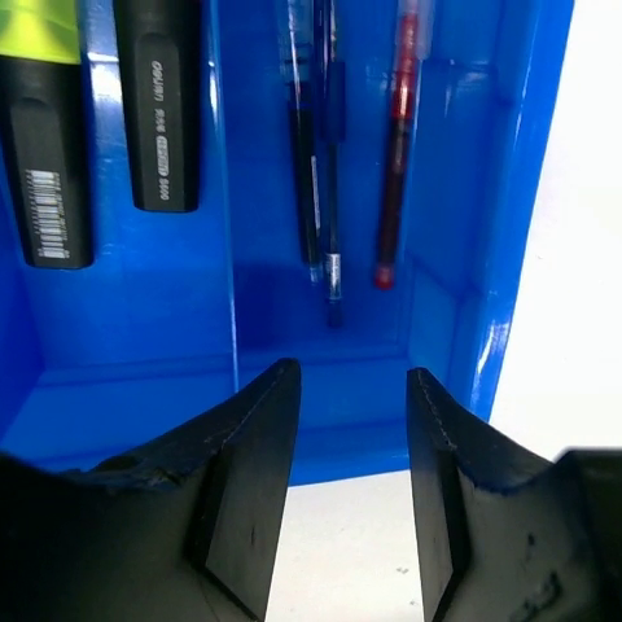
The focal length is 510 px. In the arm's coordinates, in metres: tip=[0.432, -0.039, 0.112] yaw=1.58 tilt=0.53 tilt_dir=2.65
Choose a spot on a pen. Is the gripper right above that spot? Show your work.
Pen: at (29, 35)
Spot straight below the gripper: (303, 271)
Gap right in the picture ~ -0.083 m
Gap up in the picture ~ 0.092 m
Picture right, in the arm's axes = (cos(yaw), sin(yaw)) = (cos(1.58), sin(1.58)) = (-0.009, 1.000)
Picture up, in the arm's axes = (-sin(yaw), cos(yaw)) = (-1.000, -0.009)
Move = gap right * picture right + gap up * picture up = -0.083 * (-0.009, 1.000) + 0.092 * (-1.000, -0.009) = (-0.091, -0.084) m
Target = tip + move = (0.432, -0.039) + (-0.091, -0.084) = (0.341, -0.123) m
Length of the move = sqrt((-0.091)**2 + (-0.084)**2) = 0.124 m
Lined up (within 0.02 m)? 0.124 >= 0.02, so no
